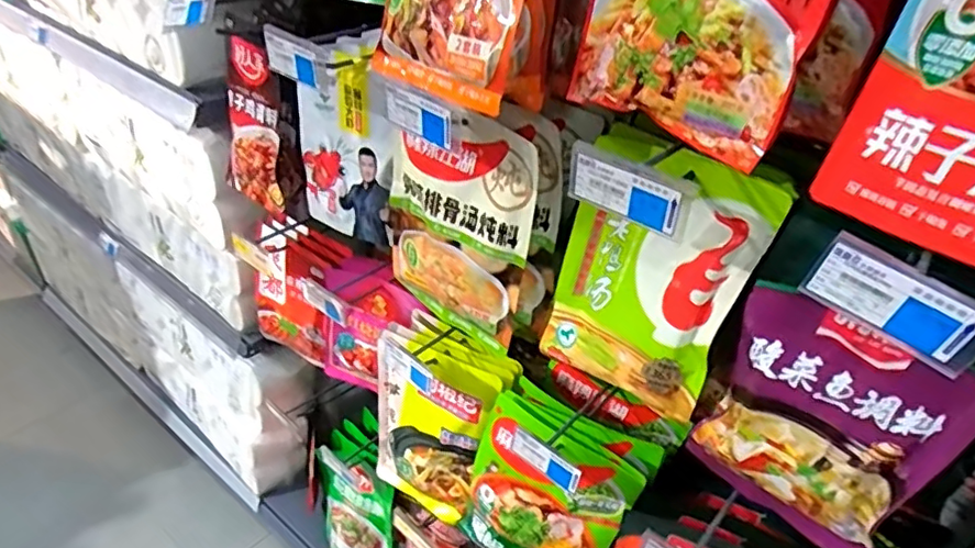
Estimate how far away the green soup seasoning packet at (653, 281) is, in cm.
61.0
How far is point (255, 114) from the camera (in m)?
0.860
